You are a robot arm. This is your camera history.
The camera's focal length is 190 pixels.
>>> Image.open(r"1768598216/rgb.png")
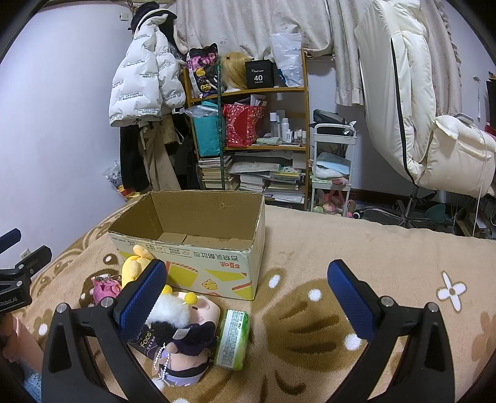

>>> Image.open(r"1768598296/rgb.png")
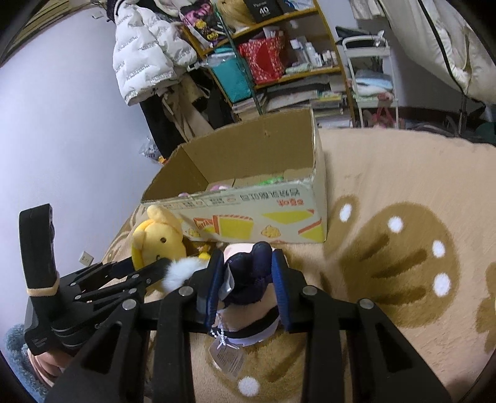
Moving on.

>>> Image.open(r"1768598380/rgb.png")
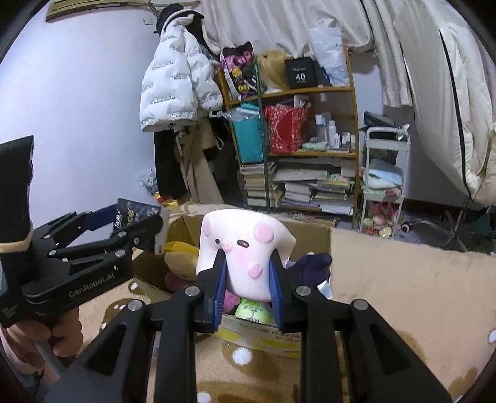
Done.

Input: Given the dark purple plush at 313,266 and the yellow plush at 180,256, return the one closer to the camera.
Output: The dark purple plush
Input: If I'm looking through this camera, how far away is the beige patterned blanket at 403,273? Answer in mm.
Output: 239 mm
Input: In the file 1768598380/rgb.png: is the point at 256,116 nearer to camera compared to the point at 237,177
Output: Yes
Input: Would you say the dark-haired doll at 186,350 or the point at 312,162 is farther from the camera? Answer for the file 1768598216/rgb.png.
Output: The point at 312,162
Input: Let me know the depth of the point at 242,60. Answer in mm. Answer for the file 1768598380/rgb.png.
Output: 806 mm
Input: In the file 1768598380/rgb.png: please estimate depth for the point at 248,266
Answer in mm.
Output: 113 mm
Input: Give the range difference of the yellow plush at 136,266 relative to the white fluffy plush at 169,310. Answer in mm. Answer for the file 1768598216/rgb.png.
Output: 28 mm
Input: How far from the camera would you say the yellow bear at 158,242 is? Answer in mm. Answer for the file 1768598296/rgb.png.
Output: 197 mm
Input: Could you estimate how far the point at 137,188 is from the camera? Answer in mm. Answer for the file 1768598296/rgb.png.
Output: 1204 mm
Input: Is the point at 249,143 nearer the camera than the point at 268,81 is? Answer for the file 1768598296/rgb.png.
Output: Yes
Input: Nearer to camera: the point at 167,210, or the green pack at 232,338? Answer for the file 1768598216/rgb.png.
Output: The green pack at 232,338
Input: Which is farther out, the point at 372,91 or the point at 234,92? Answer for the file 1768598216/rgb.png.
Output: The point at 234,92
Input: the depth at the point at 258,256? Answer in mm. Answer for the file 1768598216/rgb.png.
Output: 276 mm
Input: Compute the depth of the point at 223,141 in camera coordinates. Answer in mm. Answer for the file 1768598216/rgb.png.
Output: 1074 mm
